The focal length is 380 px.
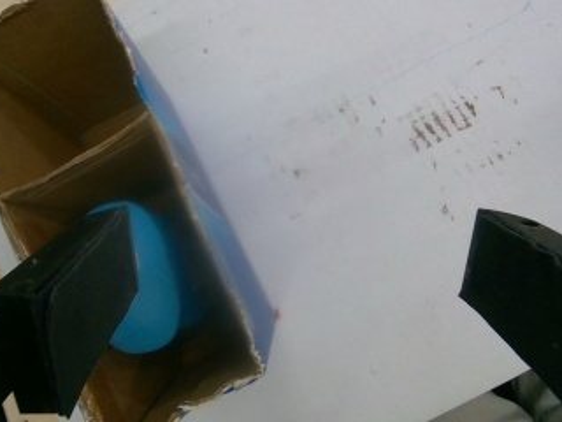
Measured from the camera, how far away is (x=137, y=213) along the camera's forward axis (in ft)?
0.67

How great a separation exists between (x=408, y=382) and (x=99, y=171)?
0.32 m

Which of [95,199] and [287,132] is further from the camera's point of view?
[287,132]

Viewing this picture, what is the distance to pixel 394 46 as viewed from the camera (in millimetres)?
381

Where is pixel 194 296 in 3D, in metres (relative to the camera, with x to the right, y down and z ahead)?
(-0.056, 0.055, 0.241)

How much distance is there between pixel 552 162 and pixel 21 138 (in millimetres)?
453

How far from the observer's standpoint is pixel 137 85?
8.15 inches

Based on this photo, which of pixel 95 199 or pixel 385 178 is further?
pixel 385 178

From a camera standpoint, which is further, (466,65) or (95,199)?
(466,65)

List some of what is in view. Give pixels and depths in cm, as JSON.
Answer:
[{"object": "box", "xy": [39, 123], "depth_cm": 28.5}, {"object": "bottle", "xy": [153, 282], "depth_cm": 19.7}]

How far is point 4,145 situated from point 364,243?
11.56 inches

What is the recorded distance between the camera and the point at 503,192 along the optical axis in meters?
0.37

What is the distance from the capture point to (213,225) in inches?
9.61

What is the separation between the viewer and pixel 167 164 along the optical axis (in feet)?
0.65

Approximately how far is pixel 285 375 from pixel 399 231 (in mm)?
171

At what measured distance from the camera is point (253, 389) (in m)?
0.35

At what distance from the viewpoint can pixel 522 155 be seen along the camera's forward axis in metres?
0.37

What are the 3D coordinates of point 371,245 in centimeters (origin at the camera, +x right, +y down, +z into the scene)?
(8.4, 3.2, 36.2)
